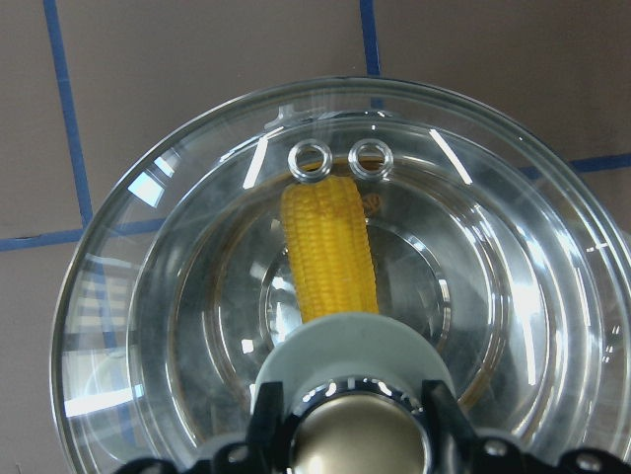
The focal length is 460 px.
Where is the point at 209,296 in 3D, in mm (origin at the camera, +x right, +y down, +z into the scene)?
(-67, 37, 271)

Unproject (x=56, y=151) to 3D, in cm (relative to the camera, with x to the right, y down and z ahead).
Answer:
(-21.1, -6.6, 36.2)

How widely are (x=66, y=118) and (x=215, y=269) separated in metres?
0.20

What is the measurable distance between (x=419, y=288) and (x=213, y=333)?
135 millimetres

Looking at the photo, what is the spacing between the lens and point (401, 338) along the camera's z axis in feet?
0.53

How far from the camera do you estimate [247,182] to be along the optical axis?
0.23 m

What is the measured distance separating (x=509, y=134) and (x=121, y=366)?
0.21m

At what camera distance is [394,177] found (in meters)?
0.25

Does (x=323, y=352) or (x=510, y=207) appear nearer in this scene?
(x=323, y=352)

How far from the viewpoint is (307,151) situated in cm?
22.3

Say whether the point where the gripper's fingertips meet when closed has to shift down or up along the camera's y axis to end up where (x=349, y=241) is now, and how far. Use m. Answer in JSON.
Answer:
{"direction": "up", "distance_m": 0.056}

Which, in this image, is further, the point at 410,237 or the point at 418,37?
the point at 418,37

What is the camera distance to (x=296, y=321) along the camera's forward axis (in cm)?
30.8

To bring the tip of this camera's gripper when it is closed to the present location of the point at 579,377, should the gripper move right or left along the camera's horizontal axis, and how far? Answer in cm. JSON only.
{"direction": "right", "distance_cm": 11.3}

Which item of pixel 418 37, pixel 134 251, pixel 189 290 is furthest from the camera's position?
pixel 418 37

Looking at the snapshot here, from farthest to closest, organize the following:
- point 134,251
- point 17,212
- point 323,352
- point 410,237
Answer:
point 17,212 → point 410,237 → point 134,251 → point 323,352

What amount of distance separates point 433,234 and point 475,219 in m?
0.04

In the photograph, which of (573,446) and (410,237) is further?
(410,237)

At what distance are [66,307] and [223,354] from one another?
0.11 meters

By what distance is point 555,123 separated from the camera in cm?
34.1

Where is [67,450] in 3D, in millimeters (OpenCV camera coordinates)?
(-110, 94, 196)

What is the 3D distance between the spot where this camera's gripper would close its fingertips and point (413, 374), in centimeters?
2.4

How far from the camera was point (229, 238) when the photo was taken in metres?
0.26

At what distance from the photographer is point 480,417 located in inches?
11.00

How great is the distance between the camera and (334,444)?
13.4 cm

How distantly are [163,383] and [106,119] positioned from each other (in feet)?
0.73

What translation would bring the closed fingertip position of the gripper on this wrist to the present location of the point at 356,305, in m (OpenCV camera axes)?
(0.010, -0.018, 0.108)
